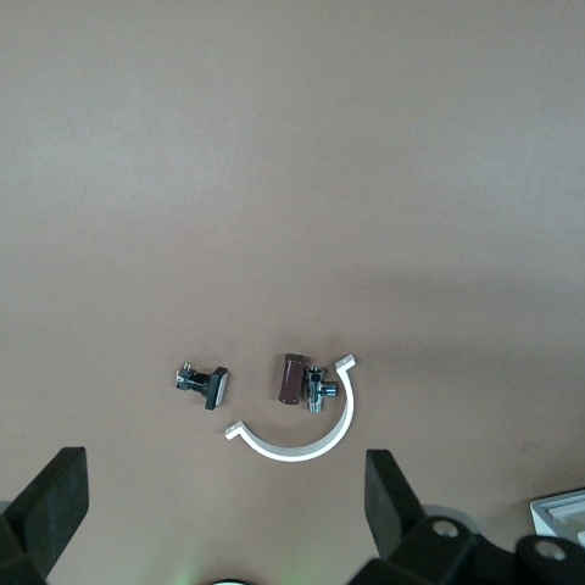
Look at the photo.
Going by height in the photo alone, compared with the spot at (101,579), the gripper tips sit higher.
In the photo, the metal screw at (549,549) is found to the right of the gripper.
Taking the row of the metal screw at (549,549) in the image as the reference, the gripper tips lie above it.
